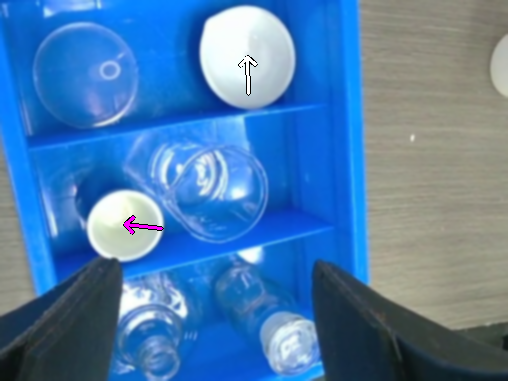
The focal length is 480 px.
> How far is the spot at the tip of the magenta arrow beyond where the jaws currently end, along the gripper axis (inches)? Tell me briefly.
3.8 inches along the approach axis.
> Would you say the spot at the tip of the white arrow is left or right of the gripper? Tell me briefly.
Right, as far as I can tell.
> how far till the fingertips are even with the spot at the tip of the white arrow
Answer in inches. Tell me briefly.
Around 7.7 inches to go.
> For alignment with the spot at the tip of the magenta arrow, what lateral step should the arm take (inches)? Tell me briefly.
Maybe 2.3 inches left.
